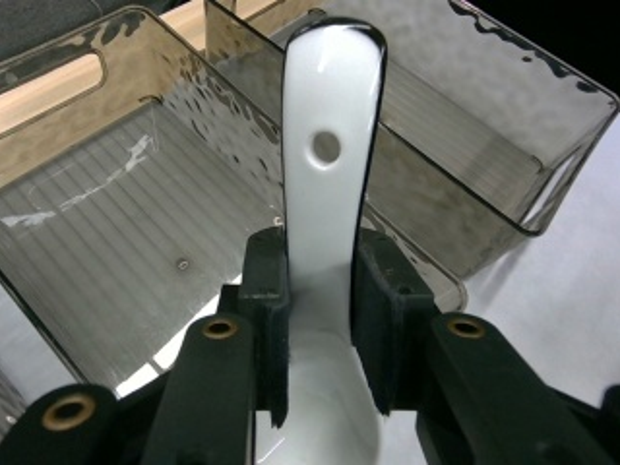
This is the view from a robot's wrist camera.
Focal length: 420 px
Input: Estimate the camera's range to the white spoon at (328,194).
Output: About 82 mm.
Input: which of the surface at (144,291) and the surface at (481,72) does the camera see from farther away
Output: The surface at (481,72).
Input: What's the range from the camera to the surface at (417,134)?
Output: About 356 mm.
Input: Q: distance between the white spoon at (328,194) and the surface at (485,303)?
Output: About 249 mm.
Input: depth check: the surface at (485,303) beyond the surface at (101,260)?
Output: Yes.
